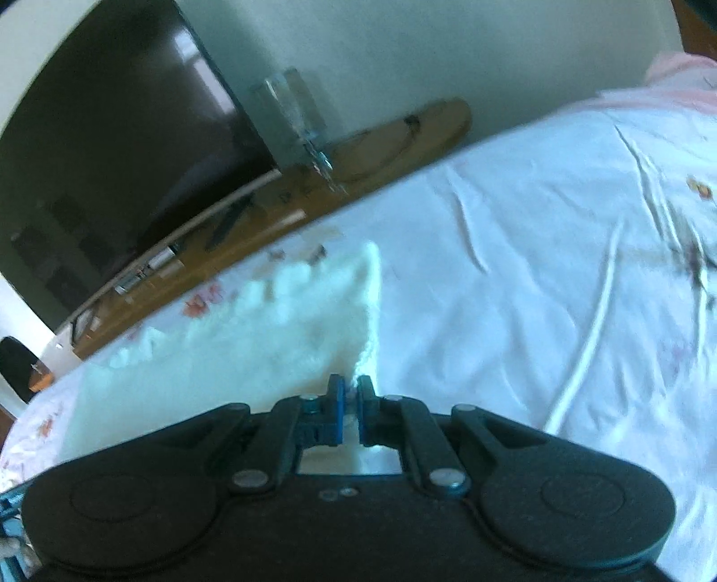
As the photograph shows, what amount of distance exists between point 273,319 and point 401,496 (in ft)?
0.670

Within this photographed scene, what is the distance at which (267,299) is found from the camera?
0.270 metres

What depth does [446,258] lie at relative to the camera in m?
0.216

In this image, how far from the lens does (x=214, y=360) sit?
0.795ft

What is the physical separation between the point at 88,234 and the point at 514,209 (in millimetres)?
1029

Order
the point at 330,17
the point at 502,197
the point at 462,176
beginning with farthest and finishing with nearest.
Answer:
the point at 330,17, the point at 462,176, the point at 502,197

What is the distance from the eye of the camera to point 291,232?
0.644 metres

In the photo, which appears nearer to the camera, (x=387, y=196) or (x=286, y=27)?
(x=387, y=196)

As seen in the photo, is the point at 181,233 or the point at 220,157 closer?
the point at 220,157

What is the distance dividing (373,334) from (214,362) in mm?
128

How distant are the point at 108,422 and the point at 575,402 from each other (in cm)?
36.4

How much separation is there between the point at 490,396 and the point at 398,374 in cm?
5.0

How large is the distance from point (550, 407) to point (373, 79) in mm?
945

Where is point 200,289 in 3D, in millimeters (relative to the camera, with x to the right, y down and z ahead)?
(-174, -16, 374)

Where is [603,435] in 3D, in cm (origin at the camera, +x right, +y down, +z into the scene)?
(10.0, 5.1, 9.4)

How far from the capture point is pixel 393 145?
69.0cm

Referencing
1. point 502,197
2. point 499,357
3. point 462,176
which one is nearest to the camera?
point 499,357

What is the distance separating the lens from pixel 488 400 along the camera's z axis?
5.23 inches

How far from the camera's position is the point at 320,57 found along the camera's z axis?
737 millimetres

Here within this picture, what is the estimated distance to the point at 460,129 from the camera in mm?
626

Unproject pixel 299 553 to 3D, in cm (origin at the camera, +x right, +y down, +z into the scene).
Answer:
(-0.7, 3.7, 3.9)

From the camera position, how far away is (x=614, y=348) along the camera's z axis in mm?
115

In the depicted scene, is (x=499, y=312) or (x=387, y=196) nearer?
(x=499, y=312)
